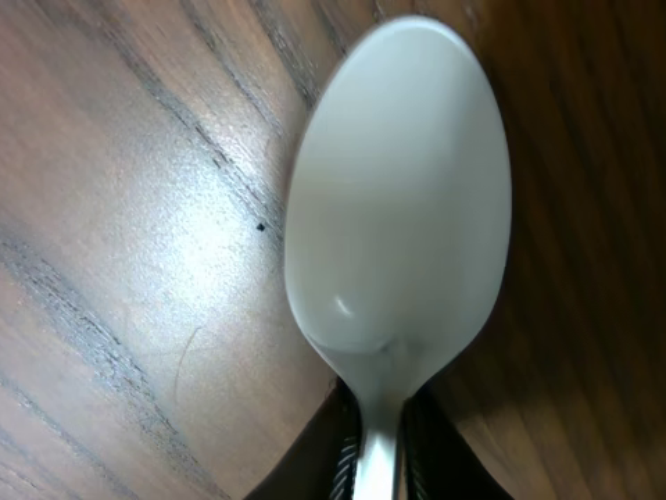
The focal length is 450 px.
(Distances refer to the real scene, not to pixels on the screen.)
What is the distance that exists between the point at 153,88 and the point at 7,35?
22 millimetres

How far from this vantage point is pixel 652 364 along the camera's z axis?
8.4cm

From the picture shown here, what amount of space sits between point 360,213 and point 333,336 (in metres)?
0.025

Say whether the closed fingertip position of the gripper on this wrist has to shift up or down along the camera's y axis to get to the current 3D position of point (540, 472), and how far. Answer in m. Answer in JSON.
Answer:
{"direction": "down", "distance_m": 0.018}

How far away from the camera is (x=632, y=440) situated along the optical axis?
9.3 cm

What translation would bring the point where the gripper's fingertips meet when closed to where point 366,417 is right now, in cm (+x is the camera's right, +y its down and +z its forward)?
(-0.2, -0.2, -1.0)

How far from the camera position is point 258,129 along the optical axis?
73 mm

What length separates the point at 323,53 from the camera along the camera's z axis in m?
0.068

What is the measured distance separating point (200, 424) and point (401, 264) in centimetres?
6.0

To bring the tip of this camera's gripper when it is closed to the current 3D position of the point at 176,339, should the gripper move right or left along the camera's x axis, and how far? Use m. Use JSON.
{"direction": "left", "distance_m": 0.039}

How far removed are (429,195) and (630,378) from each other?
5.9 centimetres

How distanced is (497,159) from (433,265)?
21mm

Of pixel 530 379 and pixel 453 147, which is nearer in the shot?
pixel 453 147

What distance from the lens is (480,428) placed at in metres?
0.095

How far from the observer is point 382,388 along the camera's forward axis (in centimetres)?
8.4

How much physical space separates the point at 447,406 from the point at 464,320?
0.078 feet

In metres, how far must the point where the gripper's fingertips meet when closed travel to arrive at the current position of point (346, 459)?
0.022

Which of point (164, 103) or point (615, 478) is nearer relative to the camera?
point (164, 103)

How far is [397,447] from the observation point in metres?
0.086

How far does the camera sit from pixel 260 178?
77 mm

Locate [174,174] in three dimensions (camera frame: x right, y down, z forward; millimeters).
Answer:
(-26, -13, 78)

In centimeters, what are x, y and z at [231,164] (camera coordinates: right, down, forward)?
(-1.7, -1.4, 7.6)

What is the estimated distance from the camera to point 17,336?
9.6 cm

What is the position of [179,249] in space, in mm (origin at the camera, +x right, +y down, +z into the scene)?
(-27, 0, 84)
